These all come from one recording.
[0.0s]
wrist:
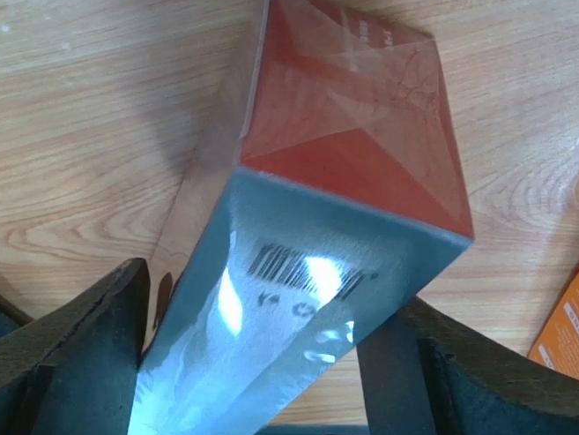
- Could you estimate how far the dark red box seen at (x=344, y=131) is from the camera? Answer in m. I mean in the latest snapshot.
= 0.094
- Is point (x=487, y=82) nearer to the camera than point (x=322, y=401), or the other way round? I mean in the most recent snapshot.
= point (x=487, y=82)
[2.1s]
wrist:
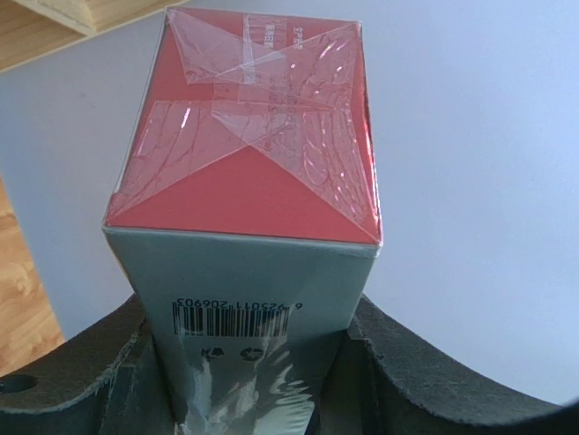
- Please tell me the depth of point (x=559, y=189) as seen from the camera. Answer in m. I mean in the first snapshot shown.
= 0.158
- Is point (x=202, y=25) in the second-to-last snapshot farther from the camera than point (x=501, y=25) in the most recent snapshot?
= No
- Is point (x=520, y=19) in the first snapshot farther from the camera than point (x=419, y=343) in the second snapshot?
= Yes
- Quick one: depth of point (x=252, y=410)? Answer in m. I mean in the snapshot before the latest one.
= 0.131
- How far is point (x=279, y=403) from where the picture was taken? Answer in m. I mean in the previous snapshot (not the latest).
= 0.127
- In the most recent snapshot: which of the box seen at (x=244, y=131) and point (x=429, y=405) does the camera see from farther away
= box seen at (x=244, y=131)
